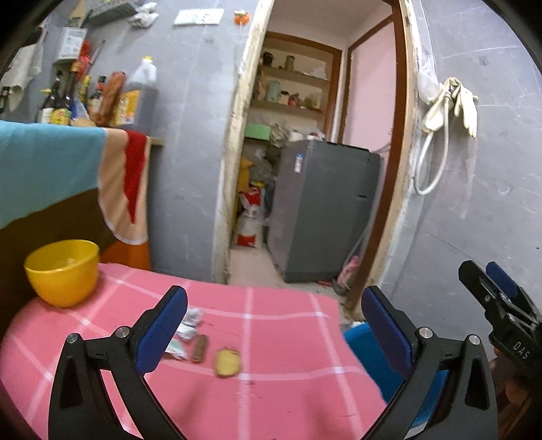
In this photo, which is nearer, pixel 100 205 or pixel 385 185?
pixel 100 205

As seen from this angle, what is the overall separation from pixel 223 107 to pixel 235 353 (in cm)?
63.2

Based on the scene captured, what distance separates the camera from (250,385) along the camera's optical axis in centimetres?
16.8

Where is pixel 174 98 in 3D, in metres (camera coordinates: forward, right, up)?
(0.510, -0.308, 0.408)

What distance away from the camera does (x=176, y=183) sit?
0.605 metres

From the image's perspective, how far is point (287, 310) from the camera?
29.1cm

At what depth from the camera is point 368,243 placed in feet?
3.075

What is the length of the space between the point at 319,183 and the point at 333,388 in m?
0.992

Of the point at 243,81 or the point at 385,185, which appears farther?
the point at 385,185

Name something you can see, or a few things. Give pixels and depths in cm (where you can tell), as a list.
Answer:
- yellow bowl (63, 271)
- brown bar (200, 348): 19.6 cm

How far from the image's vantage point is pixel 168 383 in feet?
0.474

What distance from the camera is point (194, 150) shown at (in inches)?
22.92

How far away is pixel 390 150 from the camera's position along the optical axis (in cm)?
79.9

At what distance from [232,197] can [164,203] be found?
233 mm

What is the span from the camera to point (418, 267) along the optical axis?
2.412ft

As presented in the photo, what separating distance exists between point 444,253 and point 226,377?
2.775ft

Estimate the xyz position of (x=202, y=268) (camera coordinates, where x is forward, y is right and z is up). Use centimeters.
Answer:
(71.9, -25.5, -14.9)

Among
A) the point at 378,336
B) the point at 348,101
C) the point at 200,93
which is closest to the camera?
the point at 378,336
